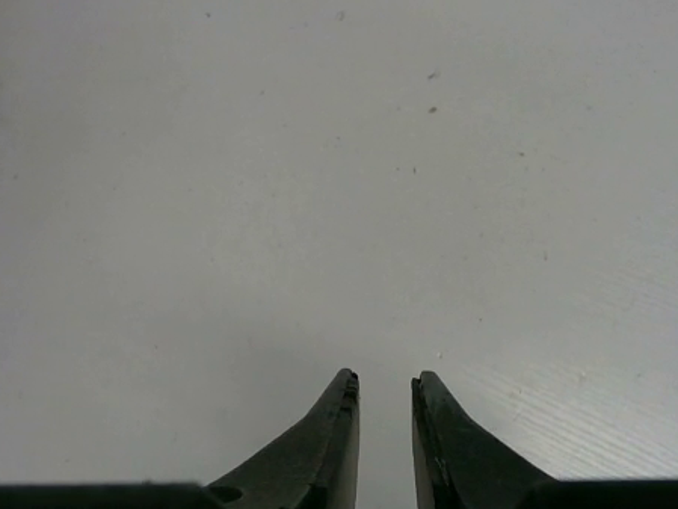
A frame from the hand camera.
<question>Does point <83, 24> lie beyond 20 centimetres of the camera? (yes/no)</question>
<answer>yes</answer>
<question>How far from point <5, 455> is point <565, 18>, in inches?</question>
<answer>Roughly 20 inches.</answer>
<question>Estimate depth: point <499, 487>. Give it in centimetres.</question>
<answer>It's 7 centimetres away.</answer>
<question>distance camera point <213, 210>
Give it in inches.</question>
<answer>About 17 inches.</answer>
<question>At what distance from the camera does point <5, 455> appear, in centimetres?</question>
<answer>It's roughly 42 centimetres from the lens.</answer>
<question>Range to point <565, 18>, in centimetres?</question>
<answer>41 centimetres or so.</answer>
